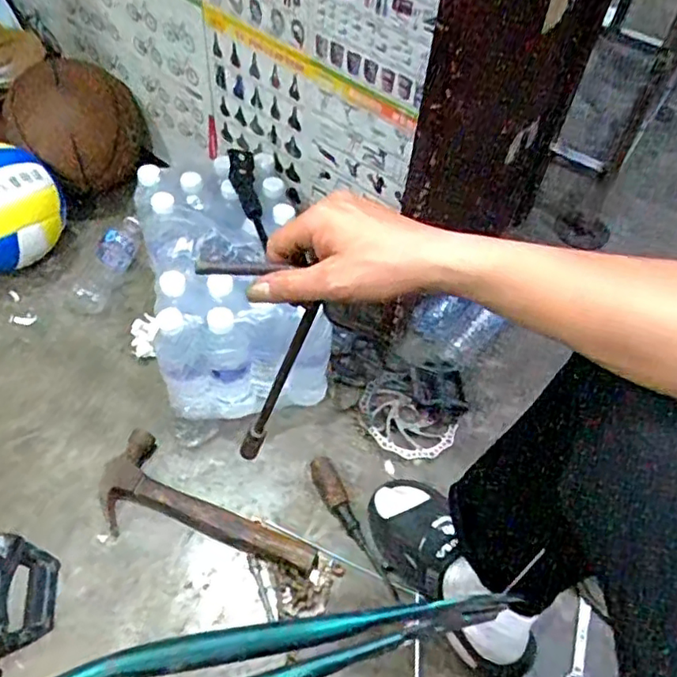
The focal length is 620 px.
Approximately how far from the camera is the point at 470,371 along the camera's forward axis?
1.01m

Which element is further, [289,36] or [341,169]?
[341,169]

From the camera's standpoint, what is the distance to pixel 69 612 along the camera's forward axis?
2.582ft

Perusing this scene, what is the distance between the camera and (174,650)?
0.34 metres

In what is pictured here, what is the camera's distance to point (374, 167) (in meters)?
0.88

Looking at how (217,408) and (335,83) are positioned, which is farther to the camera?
(217,408)

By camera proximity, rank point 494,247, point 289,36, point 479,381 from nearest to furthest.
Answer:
point 494,247
point 289,36
point 479,381

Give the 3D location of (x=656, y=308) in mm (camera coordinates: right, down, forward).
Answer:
(192, -18, 377)

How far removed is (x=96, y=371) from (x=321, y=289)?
69.6 cm

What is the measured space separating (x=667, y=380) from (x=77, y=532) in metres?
0.76

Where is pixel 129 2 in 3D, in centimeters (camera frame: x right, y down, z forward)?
(-33.5, -53.8, 100.0)

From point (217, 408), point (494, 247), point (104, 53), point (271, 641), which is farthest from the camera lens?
point (104, 53)

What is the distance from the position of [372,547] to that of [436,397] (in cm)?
25.8

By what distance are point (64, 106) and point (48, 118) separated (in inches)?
1.44

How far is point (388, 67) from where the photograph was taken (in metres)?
0.75

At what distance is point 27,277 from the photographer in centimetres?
108.8

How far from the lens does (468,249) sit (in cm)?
41.2

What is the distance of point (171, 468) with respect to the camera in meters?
0.91

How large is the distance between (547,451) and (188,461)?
545 mm

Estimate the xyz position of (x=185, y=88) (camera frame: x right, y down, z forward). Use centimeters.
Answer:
(-25.8, -42.1, 105.2)

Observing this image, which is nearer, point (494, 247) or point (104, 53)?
point (494, 247)

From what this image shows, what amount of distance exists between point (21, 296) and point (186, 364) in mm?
412

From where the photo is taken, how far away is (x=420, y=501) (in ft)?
2.77
